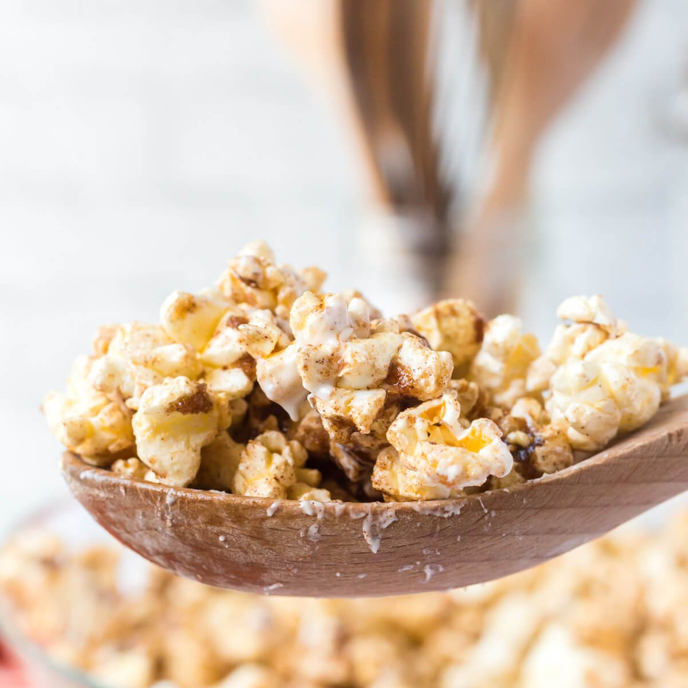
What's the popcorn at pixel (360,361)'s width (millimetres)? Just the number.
25
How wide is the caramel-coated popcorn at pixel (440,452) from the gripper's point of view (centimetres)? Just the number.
2.0
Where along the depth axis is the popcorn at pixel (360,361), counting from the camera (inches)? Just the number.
7.7
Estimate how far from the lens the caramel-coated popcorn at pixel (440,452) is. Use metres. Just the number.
0.192
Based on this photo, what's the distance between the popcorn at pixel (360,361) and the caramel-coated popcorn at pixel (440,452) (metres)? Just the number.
0.019
